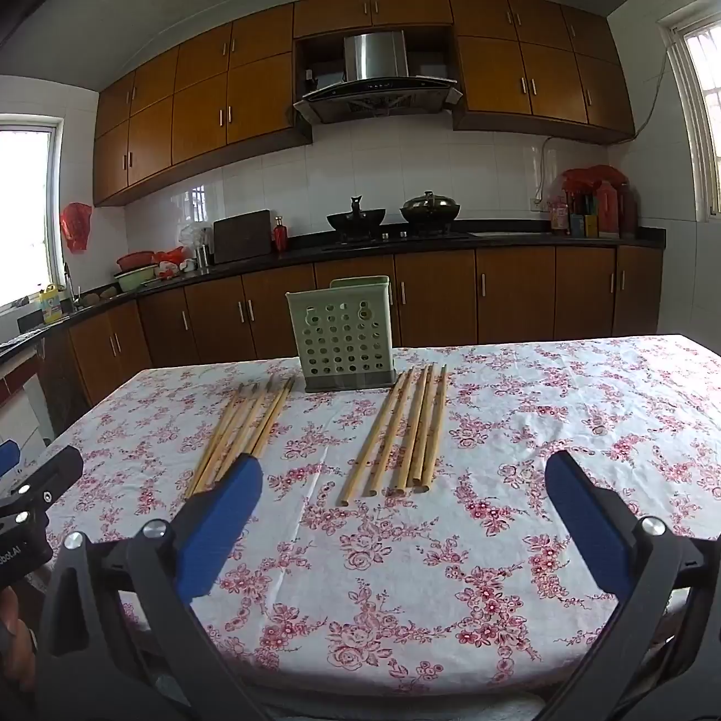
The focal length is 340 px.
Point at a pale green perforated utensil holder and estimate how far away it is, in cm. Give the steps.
Location: (343, 321)
Opposite edges: (295, 338), (390, 331)
Span in the image = √((390 − 295)² + (338 − 331)²) = 95 px
True span ≈ 12.7 cm
Depth = focal length × true span / span in the image = 340 × 12.7 / 95 = 45.5 cm
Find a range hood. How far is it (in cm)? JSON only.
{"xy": [380, 86], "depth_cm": 127.3}
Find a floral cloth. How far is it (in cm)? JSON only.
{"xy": [460, 587], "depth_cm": 18.4}
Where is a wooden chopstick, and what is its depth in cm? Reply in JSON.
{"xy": [392, 394], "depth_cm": 42.8}
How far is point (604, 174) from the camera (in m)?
1.611
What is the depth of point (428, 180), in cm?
186.0
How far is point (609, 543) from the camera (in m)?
0.066
